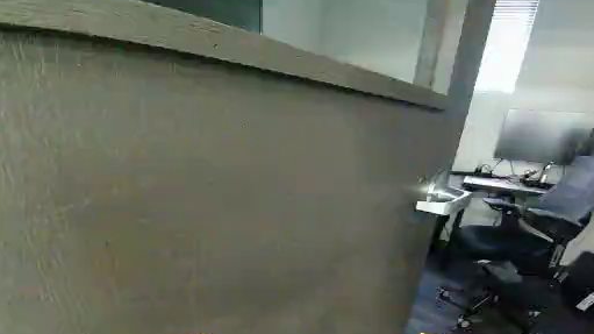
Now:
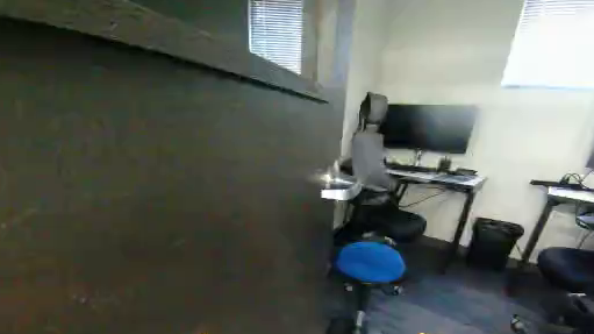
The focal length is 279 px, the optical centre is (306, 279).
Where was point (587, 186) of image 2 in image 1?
[496, 174]
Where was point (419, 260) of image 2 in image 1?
hidden
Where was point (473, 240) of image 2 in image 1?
hidden
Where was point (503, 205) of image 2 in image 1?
hidden
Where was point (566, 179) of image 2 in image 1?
[479, 169]
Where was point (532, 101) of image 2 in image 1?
hidden
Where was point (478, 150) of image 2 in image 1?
hidden
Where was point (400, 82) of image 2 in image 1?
hidden
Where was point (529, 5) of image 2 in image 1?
hidden
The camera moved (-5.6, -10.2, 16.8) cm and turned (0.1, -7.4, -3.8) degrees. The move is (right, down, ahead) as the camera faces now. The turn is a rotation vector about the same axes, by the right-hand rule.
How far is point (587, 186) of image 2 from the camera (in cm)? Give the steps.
Same point in image 1: (496, 174)
Lens distortion: too large to triangulate
Depth ≈ 204.4 cm
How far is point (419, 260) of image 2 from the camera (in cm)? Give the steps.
Same point in image 1: hidden, so can't triangulate
Depth ≈ 259.4 cm
